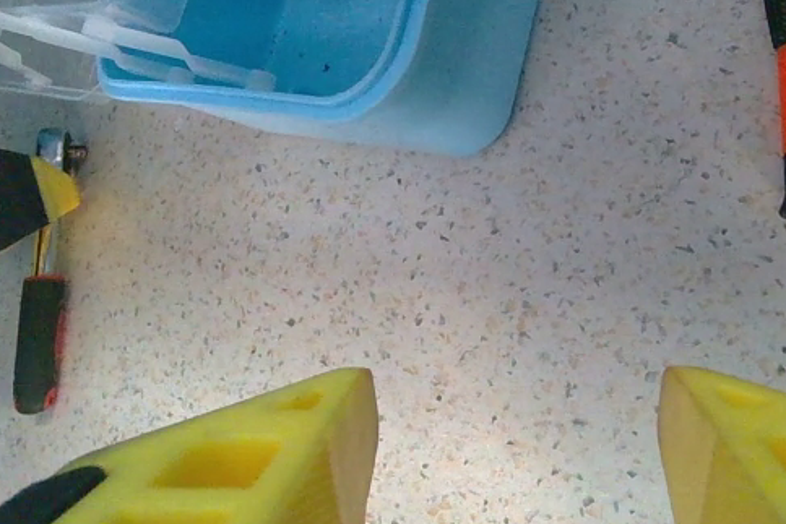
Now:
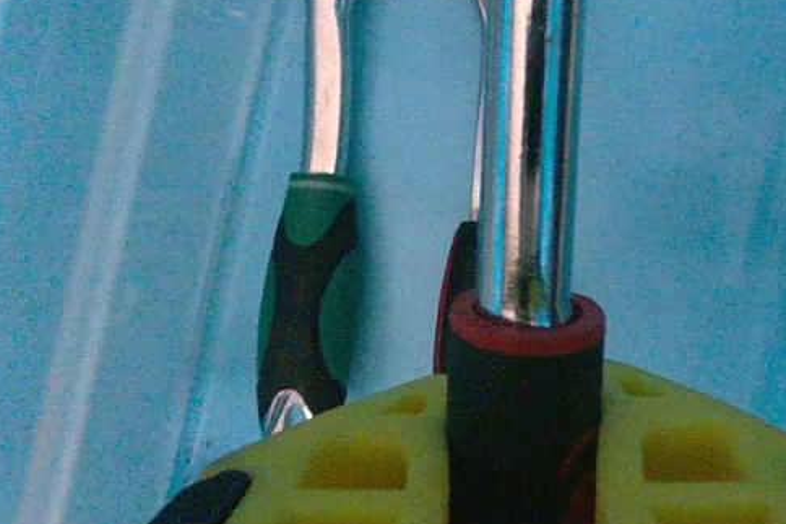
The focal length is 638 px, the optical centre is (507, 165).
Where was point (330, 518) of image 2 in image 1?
on the gripper
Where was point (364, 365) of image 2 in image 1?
out of view
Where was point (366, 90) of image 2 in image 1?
out of view
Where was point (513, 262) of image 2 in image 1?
moved
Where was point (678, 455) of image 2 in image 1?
on the gripper
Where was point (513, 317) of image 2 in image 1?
moved
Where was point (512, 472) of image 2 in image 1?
moved
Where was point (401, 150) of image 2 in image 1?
out of view
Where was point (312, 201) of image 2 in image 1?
out of view
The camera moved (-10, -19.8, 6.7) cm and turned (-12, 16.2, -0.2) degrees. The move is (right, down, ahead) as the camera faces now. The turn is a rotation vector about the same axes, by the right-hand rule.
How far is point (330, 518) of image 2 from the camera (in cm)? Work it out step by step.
Same point in image 1: it moves with the camera, so can't triangulate
Depth ≈ 5.8 cm
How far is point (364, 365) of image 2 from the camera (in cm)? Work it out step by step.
Same point in image 1: out of view, so can't triangulate
Depth ≈ 16.1 cm
